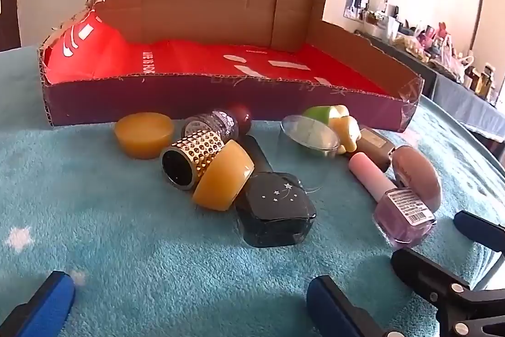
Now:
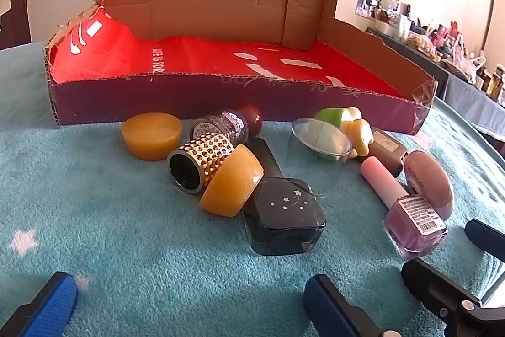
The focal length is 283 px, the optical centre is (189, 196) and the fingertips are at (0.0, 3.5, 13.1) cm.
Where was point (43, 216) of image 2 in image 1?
[39, 213]
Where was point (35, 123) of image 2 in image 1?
[29, 124]
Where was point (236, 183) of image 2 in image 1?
[228, 178]
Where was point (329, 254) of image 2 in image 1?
[320, 245]
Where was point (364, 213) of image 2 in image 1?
[354, 206]
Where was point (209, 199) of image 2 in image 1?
[201, 194]
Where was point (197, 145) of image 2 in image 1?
[189, 142]
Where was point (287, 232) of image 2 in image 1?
[279, 223]
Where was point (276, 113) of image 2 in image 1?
[265, 111]
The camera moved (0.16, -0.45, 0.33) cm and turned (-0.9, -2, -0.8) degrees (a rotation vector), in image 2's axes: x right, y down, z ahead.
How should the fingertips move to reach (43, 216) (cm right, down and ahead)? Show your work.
In image 1: (39, 213)
Lens distortion: significant, but it mostly cancels in the depth
With the camera's turn undone = (39, 213) rotated by (0.9, 2, 0.8) degrees = (51, 206)
Shift in y = 206 − 216 = -10 px
Pixels from centre = 206 − 196 = 10 px
Depth = (focal length × move down − pixels from centre × move ahead) / shift = (283 × (-0.45) − 10 × 0.33) / (-10) = (-127.35 − 3.3) / (-10) = -130.65 / (-10) = 13.1 cm
Right of the camera ≈ -7.5 cm
Down from the camera ≈ 1.0 cm
Offset = (right, down, depth) − fingertips = (-7.5, 1.0, 13.1) − (0.0, 3.5, 13.1) = (-7.5, -2.5, 0.0) cm
Is that point where the fingertips would close? no
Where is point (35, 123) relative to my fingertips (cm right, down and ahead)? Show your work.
In image 1: (29, 124)
Lens distortion: too large to triangulate
Estimated depth ≈ 19.9 cm
Right of the camera ≈ -12.5 cm
Down from the camera ≈ -5.9 cm
Offset = (right, down, depth) − fingertips = (-12.5, -5.9, 19.9) − (0.0, 3.5, 13.1) = (-12.5, -9.4, 6.8) cm
Is that point where the fingertips would close? no
